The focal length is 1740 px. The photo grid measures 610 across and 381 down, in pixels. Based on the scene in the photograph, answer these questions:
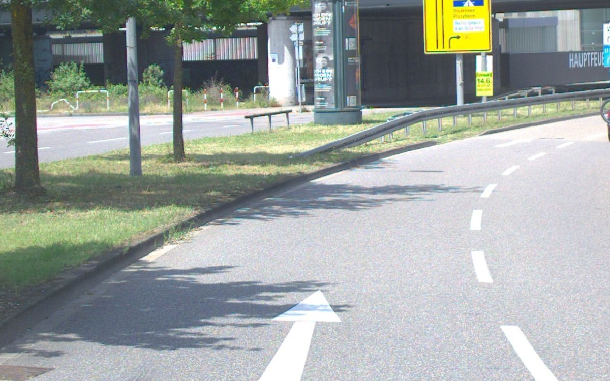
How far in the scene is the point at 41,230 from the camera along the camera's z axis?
61.4 feet

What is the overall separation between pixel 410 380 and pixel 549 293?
4959 millimetres

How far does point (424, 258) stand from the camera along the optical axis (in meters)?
17.7

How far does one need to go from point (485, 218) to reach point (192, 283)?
28.6ft

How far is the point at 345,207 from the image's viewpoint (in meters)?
24.6

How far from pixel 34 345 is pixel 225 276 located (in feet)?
14.5

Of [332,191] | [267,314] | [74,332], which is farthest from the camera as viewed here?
[332,191]

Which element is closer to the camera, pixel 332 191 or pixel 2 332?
pixel 2 332

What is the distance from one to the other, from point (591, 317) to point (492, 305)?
0.93m

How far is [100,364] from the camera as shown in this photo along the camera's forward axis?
10.5 m

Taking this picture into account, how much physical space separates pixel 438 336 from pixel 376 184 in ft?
60.1

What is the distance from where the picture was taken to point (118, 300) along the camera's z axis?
44.6ft

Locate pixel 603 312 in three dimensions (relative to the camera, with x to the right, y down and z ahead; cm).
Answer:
(231, 94, 1349)

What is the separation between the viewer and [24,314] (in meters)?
11.6

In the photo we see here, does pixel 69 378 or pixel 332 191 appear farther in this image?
pixel 332 191

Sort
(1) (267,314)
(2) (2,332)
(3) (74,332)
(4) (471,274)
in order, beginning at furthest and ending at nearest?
(4) (471,274)
(1) (267,314)
(3) (74,332)
(2) (2,332)

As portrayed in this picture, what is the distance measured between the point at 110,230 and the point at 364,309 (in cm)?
547

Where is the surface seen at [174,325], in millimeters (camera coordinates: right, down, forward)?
(-903, 932, 12117)

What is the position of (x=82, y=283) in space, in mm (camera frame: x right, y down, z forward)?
(-1742, 719, 13639)

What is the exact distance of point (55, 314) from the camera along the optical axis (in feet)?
40.5

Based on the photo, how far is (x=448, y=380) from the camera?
999 cm

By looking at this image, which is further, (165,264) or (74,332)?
(165,264)

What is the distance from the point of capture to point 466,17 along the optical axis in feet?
204
